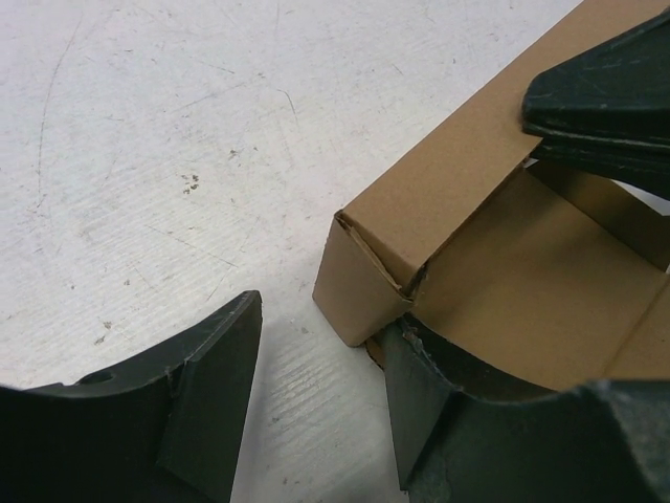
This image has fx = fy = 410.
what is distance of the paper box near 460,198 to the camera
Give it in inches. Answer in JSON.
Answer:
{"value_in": 3.9}
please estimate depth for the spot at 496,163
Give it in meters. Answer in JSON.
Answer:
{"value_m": 0.102}
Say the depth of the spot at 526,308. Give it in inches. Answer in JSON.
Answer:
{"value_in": 6.9}
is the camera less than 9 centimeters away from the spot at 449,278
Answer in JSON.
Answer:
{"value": false}
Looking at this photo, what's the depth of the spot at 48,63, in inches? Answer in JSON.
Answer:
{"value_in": 9.2}
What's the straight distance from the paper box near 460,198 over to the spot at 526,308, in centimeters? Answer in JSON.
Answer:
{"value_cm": 9.8}
